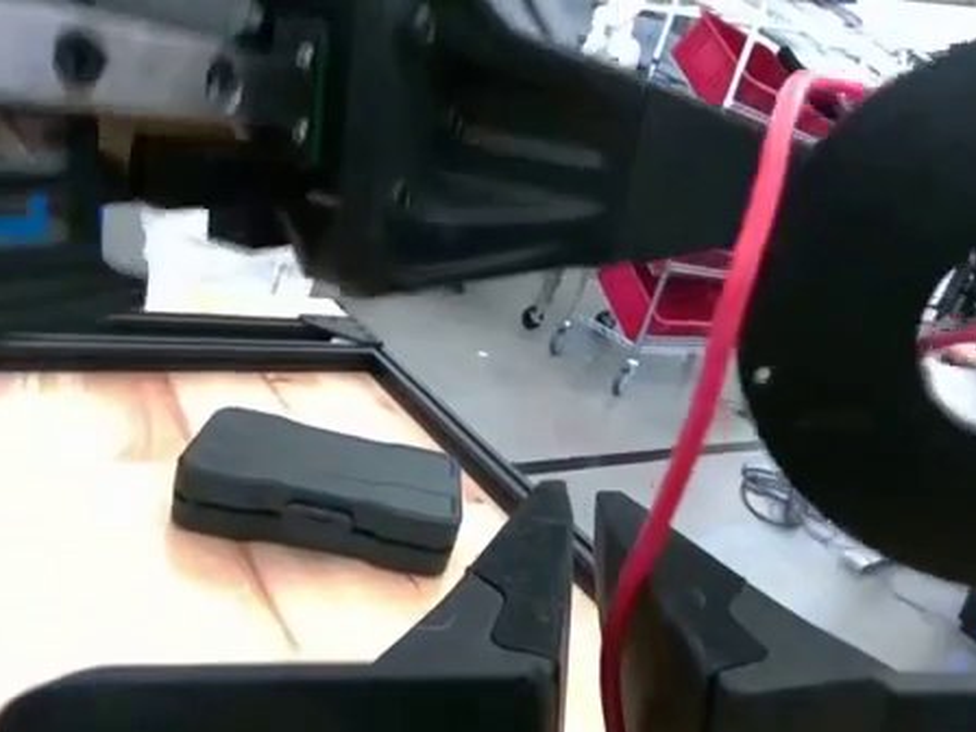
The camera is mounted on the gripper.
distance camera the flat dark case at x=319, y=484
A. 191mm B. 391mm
B
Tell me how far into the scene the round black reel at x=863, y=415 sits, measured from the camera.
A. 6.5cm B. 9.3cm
B
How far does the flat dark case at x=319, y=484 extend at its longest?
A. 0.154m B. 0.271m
A
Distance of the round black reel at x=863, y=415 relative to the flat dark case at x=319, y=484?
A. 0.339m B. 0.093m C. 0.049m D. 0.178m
A
